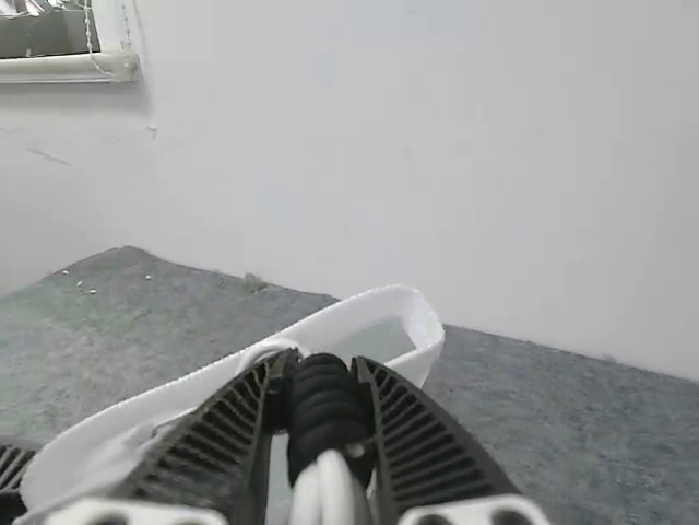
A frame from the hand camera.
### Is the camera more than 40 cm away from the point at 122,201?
Yep

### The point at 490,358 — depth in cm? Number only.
49.5

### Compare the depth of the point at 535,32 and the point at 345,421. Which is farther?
point at 535,32

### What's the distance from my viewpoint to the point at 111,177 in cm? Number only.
72.1

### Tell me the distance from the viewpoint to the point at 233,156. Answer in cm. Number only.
60.8

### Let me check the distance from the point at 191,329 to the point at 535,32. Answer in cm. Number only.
46.2

